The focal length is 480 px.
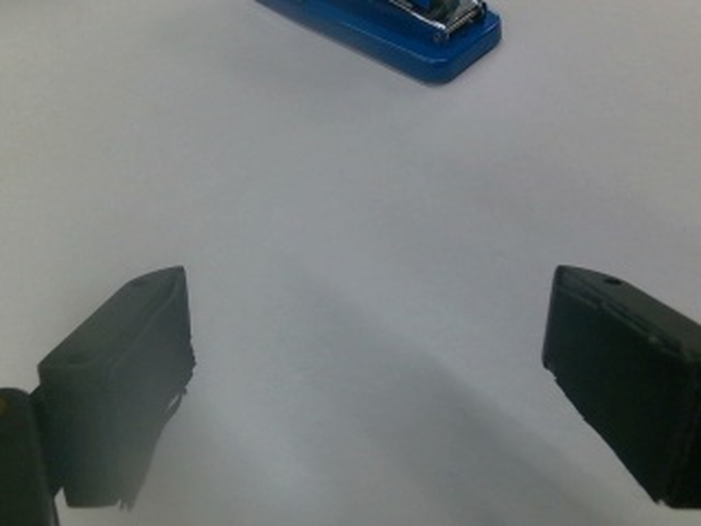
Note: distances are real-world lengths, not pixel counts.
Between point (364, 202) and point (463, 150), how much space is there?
1.76 inches

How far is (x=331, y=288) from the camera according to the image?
0.157 metres

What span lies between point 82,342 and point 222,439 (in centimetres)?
7.8

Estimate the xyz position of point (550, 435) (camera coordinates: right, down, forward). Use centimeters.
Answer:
(5.3, 4.6, 12.9)

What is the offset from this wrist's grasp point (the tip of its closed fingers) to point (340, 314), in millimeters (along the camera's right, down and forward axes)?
(-6, 10, 39)

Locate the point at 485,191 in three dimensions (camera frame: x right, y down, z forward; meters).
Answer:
(0.048, -0.026, 0.174)

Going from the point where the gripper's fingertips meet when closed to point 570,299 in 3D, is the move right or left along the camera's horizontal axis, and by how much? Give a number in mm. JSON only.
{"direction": "right", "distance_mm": 38}

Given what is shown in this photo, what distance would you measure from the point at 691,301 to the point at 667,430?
0.314ft

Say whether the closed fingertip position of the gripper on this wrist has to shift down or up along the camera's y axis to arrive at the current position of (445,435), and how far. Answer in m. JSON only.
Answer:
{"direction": "down", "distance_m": 0.040}

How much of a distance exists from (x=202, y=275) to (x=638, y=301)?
129 mm

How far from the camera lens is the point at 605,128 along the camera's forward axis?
18.6 centimetres

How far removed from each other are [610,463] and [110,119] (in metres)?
0.228

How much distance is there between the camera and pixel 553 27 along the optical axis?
22.1 centimetres

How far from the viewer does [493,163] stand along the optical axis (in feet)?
0.592

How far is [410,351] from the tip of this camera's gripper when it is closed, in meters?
0.040

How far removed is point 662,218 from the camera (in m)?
0.163

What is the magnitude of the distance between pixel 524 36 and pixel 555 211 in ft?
0.328

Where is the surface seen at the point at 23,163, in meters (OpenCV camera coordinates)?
(-0.144, -0.044, 0.199)

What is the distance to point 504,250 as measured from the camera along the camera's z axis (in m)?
0.160

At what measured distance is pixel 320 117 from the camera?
201 mm

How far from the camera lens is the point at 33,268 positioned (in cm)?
16.9

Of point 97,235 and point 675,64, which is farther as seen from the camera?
point 675,64

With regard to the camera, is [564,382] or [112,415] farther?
[564,382]

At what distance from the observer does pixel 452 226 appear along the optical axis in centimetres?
16.7

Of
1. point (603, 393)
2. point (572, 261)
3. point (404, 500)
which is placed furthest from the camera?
point (572, 261)

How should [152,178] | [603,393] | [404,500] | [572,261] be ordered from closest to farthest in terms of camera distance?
[603,393] → [404,500] → [572,261] → [152,178]
